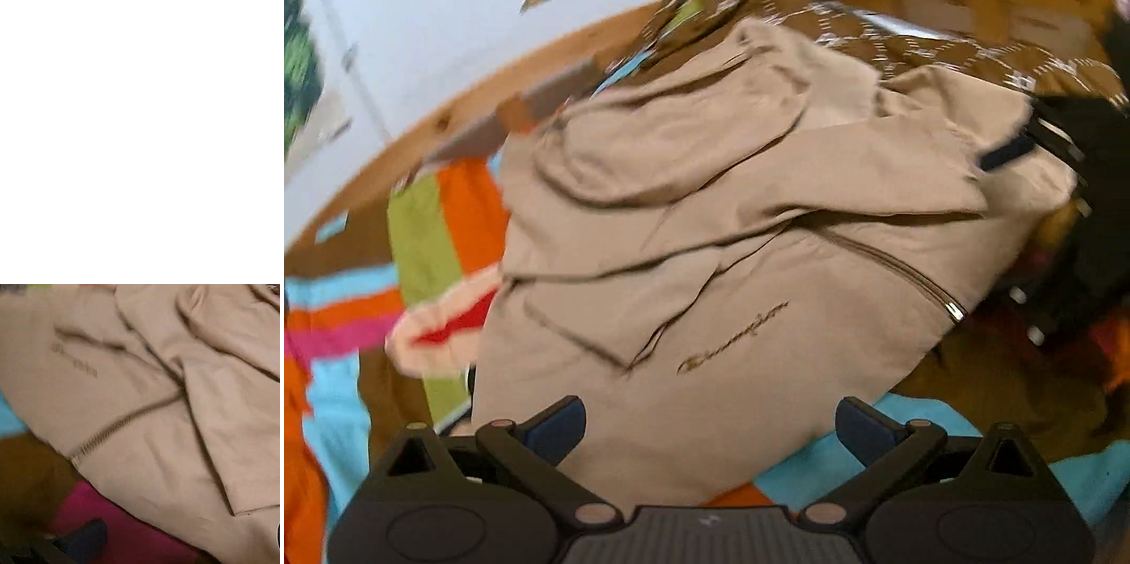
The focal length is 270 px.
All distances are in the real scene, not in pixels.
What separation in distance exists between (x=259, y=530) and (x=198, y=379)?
0.553 ft

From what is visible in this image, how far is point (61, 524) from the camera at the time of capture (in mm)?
150

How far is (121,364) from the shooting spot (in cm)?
28.5

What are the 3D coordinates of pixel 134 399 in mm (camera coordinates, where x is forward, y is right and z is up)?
(236, -5, 21)

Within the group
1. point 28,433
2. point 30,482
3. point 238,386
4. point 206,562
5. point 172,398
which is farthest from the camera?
point 238,386

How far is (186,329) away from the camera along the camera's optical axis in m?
0.388

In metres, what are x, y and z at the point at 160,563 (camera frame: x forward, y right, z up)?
(0.138, 0.009, -0.077)

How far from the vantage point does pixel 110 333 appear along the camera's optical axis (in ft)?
1.127

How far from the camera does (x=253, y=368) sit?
1.081 feet

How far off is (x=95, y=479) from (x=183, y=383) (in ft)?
0.510

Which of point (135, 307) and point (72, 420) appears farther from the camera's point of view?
point (135, 307)

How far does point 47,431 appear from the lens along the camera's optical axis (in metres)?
0.194

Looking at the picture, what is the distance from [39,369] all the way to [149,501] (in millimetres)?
169

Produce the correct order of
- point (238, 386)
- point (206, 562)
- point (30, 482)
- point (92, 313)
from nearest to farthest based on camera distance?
point (206, 562)
point (30, 482)
point (238, 386)
point (92, 313)

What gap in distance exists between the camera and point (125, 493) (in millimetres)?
163

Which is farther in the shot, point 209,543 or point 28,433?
point 28,433

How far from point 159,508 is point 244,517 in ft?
0.201

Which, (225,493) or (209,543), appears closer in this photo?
(209,543)

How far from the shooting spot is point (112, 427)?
0.647 feet

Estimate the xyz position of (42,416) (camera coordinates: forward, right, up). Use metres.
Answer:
(0.205, -0.077, 0.007)

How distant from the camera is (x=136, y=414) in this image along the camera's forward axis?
0.716ft

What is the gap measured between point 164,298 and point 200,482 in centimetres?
34.9

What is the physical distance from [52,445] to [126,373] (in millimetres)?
122
